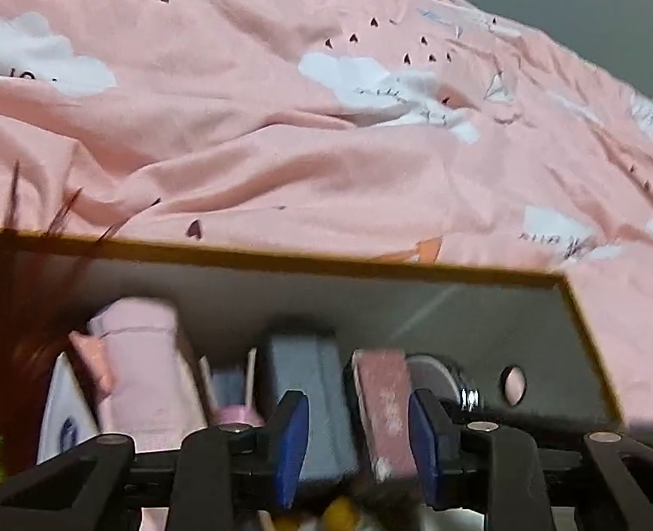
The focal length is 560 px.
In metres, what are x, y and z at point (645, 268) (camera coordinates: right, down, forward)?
(0.309, 0.003, 0.482)

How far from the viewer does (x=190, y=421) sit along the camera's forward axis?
0.661ft

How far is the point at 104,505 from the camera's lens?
0.074 metres

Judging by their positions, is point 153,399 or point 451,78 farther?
point 451,78

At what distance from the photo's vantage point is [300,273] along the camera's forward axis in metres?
0.236

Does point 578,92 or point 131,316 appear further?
point 578,92

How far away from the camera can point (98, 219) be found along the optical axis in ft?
1.138

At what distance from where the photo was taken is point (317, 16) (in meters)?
0.591

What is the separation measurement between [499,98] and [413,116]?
0.936 feet

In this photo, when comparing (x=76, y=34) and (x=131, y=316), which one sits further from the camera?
(x=76, y=34)

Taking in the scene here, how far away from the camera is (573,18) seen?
2.058 meters

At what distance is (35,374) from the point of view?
0.191 metres

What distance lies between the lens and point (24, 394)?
0.609 feet

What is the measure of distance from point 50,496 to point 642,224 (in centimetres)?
78.8

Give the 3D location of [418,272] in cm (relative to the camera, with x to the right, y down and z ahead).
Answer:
(4.1, 0.3, 24.8)

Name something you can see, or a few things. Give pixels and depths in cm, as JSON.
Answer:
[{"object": "glittery pink box", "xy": [385, 408], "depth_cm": 23.1}, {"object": "pink cloud-print duvet", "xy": [226, 85], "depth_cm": 45.2}]

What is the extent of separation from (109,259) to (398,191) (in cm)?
30.6

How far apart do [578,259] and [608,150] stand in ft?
1.457
